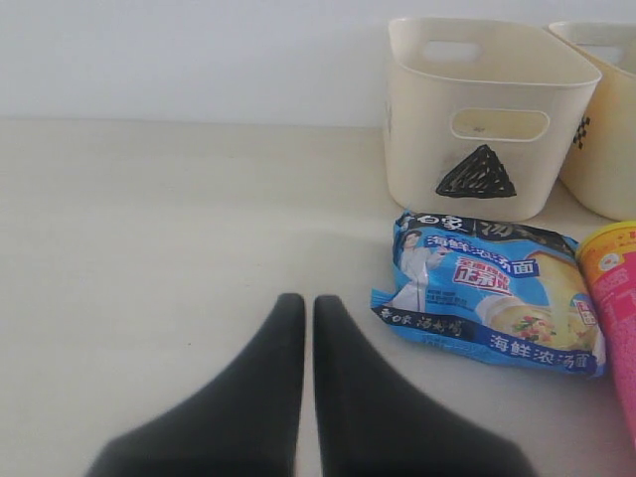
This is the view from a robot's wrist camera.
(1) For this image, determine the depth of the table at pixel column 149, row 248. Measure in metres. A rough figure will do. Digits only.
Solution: 0.45
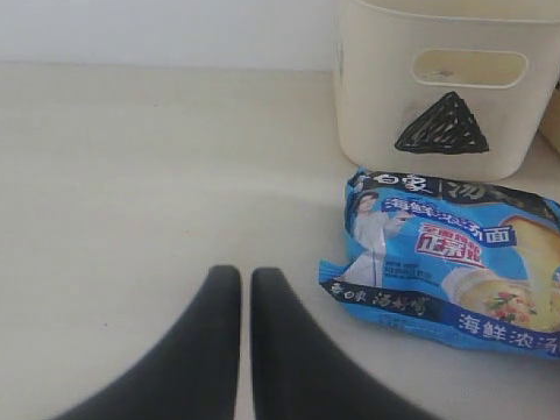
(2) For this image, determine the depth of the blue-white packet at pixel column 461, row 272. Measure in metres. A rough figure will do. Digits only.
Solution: 0.33
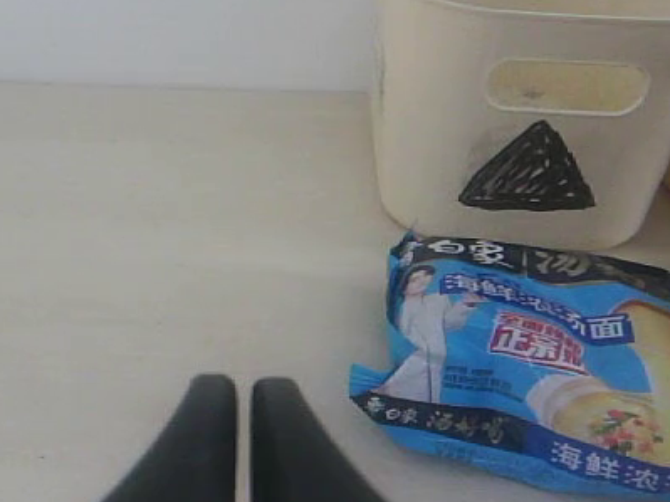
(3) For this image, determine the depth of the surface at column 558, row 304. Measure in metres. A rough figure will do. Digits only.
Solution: 0.36
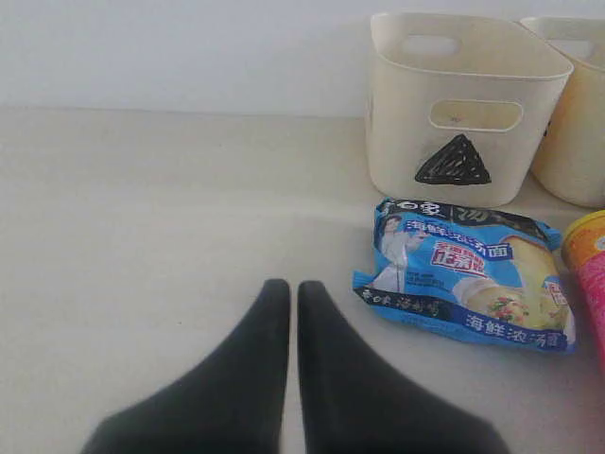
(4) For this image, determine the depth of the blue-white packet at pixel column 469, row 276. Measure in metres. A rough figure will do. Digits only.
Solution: 0.32
